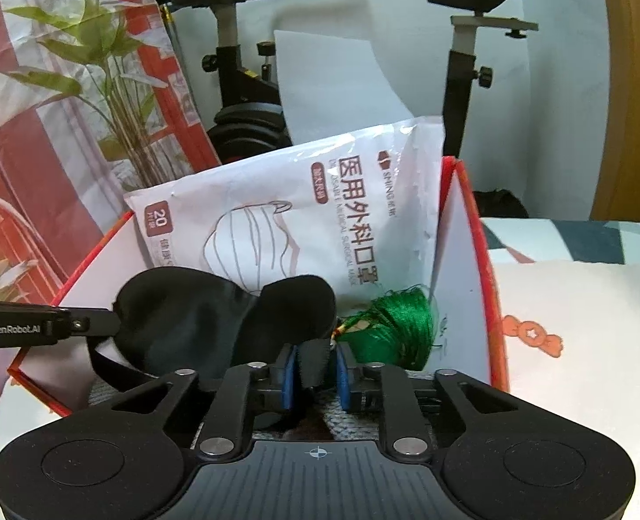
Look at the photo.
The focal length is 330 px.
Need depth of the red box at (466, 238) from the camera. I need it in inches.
approximately 6.5 inches
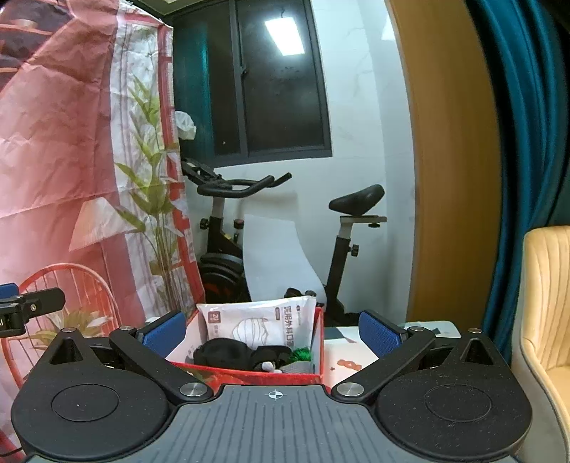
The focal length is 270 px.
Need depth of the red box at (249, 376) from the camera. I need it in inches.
approximately 15.7 inches
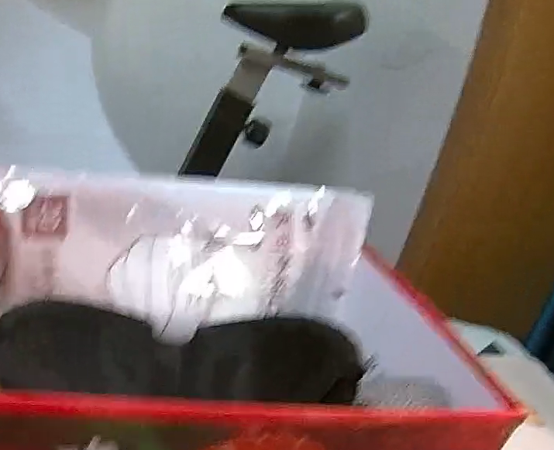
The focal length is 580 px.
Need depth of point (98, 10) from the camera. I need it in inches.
approximately 42.4 inches
